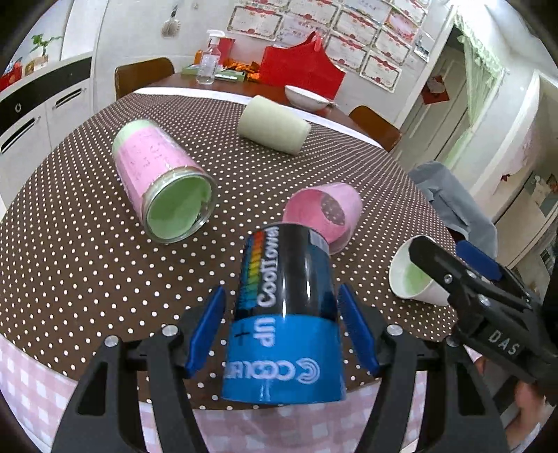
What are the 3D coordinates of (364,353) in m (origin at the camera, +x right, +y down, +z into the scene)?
(0.034, 0.049, 0.072)

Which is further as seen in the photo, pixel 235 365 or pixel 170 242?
pixel 170 242

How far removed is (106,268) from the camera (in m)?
0.132

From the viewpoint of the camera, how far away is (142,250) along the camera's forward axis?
157 mm

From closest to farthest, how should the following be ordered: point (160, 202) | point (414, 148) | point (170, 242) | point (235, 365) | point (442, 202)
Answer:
point (235, 365) → point (160, 202) → point (170, 242) → point (442, 202) → point (414, 148)

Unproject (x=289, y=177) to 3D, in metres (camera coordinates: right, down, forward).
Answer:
(0.014, -0.081, 0.304)

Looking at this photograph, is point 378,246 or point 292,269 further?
point 378,246

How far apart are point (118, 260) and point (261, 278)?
0.129m

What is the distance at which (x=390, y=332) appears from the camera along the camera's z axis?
71 mm

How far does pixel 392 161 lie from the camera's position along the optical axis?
58.7 centimetres

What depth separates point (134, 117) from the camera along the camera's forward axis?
0.298 meters

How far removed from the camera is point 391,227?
0.313m

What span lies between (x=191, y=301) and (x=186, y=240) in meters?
0.059

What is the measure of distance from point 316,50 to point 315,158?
816 mm

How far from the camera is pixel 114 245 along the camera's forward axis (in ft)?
0.486

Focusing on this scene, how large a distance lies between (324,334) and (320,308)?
0.014 metres

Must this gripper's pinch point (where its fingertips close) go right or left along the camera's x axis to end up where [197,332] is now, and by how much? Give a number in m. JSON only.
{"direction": "left", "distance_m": 0.034}

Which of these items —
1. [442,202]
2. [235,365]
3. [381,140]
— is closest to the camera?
[235,365]

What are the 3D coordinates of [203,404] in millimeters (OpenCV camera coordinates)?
(-49, 108, 97)

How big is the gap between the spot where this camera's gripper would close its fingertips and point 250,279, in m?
0.024

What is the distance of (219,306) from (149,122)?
206mm

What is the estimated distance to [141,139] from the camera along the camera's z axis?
0.497ft

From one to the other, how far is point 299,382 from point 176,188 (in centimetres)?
14.9

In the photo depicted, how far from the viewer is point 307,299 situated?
0.338 feet

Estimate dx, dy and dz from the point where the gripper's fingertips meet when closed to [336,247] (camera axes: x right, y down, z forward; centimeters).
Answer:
(5.4, -2.1, 7.1)

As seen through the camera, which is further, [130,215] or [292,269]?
[130,215]

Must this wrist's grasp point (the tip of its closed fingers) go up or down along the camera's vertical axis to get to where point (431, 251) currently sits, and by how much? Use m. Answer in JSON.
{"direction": "up", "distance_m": 0.024}
